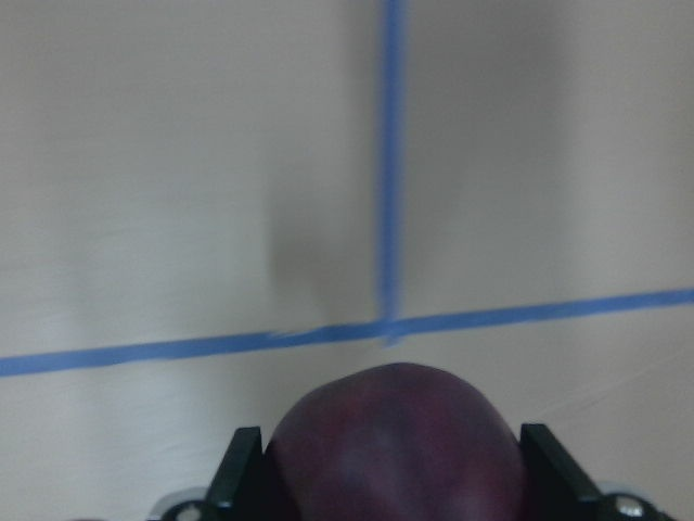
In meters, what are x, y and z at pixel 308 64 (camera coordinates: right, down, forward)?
(-0.021, -0.100, 0.255)

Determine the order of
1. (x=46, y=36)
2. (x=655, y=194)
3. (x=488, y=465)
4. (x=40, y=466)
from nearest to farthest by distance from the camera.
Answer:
(x=488, y=465) < (x=46, y=36) < (x=40, y=466) < (x=655, y=194)

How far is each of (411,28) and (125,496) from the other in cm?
29.7

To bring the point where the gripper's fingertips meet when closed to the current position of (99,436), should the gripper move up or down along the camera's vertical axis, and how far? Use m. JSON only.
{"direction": "down", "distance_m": 0.037}

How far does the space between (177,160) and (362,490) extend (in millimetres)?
192

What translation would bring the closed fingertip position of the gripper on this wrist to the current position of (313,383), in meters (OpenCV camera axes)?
(-0.033, 0.011, 0.125)

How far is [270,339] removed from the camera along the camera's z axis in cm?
27.7

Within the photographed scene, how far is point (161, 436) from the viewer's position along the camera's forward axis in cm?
27.7

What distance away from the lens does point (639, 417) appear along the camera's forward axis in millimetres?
321

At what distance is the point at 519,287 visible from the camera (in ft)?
0.964

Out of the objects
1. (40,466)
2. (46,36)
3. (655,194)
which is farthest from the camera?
(655,194)

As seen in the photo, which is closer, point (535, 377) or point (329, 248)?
point (329, 248)

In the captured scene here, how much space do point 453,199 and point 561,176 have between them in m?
0.064

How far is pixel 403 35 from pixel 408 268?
0.403 feet

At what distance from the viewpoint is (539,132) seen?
28.0cm

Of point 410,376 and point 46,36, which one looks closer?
point 410,376

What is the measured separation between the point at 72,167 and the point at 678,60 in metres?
0.333

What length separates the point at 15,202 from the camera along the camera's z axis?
0.246 m

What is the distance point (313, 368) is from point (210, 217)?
0.100 meters

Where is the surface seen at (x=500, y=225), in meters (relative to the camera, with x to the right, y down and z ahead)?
(0.085, -0.021, 0.286)

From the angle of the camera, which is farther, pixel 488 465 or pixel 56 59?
pixel 56 59

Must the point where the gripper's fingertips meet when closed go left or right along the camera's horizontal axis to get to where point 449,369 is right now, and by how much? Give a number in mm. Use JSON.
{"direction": "right", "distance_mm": 46}

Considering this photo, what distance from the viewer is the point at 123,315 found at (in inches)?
10.35

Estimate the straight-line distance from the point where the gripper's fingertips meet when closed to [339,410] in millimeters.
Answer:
33

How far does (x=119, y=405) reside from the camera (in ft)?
0.888

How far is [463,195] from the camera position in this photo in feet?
0.917

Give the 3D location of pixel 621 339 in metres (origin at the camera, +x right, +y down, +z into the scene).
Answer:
(0.168, 0.047, 0.310)
